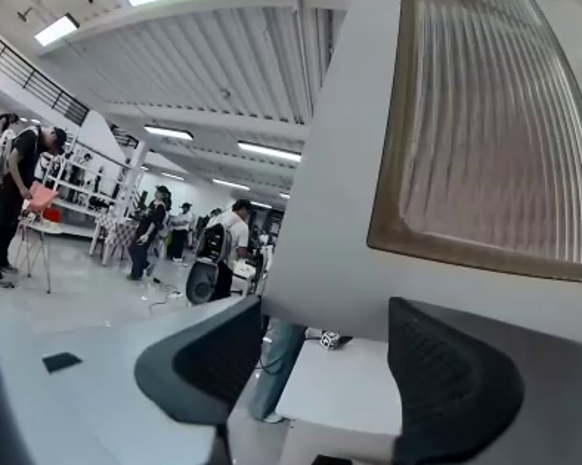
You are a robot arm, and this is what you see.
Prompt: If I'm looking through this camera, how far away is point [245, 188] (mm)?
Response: 4559 millimeters

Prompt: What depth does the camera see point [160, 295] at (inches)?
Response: 126.7 inches

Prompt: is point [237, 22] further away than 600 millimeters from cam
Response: yep

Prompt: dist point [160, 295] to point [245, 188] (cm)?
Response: 252.9 centimeters

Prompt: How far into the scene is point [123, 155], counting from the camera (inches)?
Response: 178.0 inches

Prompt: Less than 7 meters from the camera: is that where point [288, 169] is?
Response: yep

